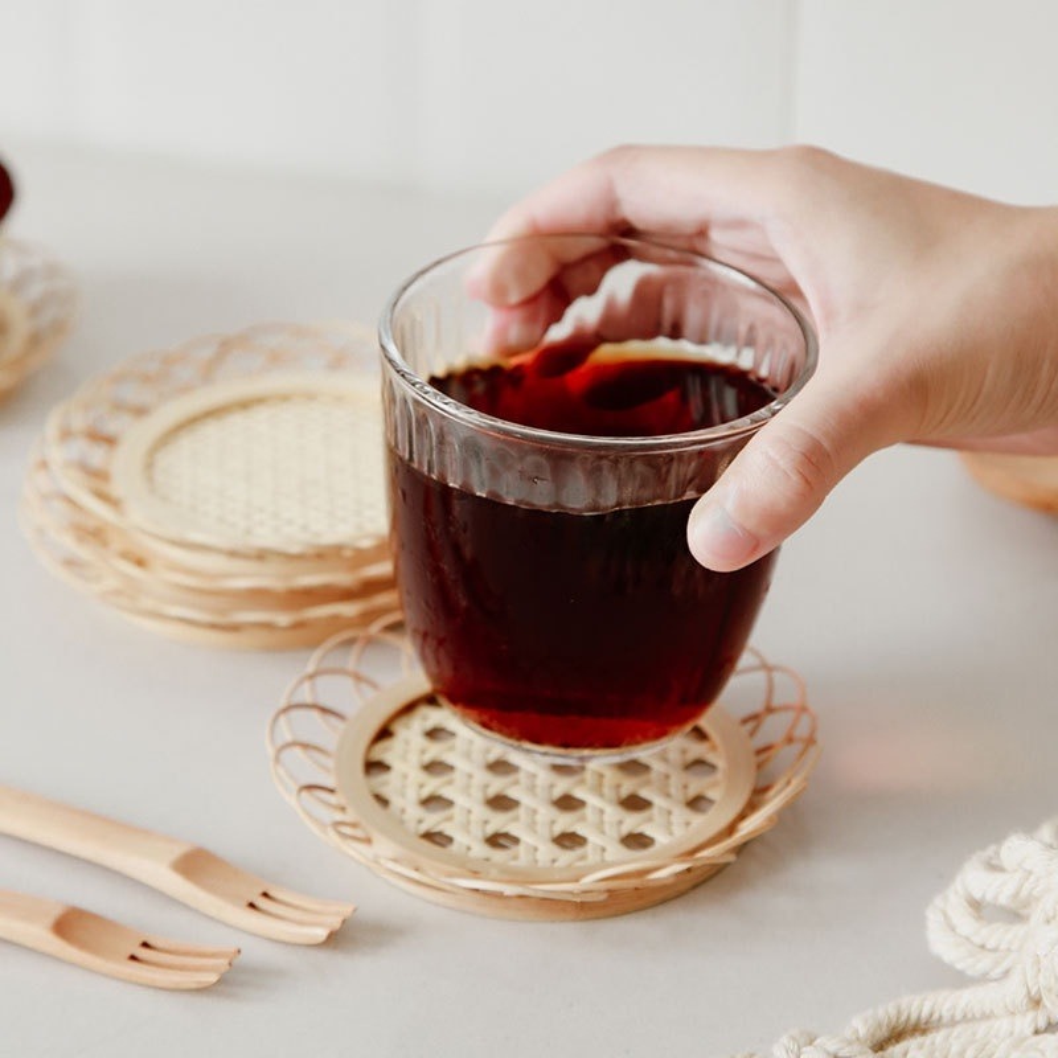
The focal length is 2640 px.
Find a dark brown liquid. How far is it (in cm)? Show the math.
Location: (573, 573)
Opposite edges: (553, 743), (597, 363)
Size in pixels = sqrt((597 - 553)^2 + (743 - 363)^2) = 383 px
Real size ≈ 8.0 cm
Distance = focal length * real size / size in pixels = 2640 * 8.0 / 383 = 55.1 cm
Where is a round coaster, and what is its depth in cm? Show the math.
Location: (527, 799)
Opposite edges: (273, 767), (796, 795)
Size in pixels = sqrt((796 - 273)^2 + (795 - 767)^2) = 524 px
Real size ≈ 11.5 cm
Distance = focal length * real size / size in pixels = 2640 * 11.5 / 524 = 57.9 cm
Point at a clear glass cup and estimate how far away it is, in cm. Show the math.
Location: (562, 505)
Opposite edges: (558, 751), (586, 236)
Size in pixels = sqrt((586 - 558)^2 + (751 - 236)^2) = 516 px
Real size ≈ 10.9 cm
Distance = focal length * real size / size in pixels = 2640 * 10.9 / 516 = 55.8 cm
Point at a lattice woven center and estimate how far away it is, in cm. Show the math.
Location: (536, 795)
Opposite edges: (366, 776), (708, 808)
Size in pixels = sqrt((708 - 366)^2 + (808 - 776)^2) = 343 px
Real size ≈ 7.5 cm
Distance = focal length * real size / size in pixels = 2640 * 7.5 / 343 = 57.7 cm
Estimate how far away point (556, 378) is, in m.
0.601
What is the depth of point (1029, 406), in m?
0.594
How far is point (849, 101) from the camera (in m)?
0.853
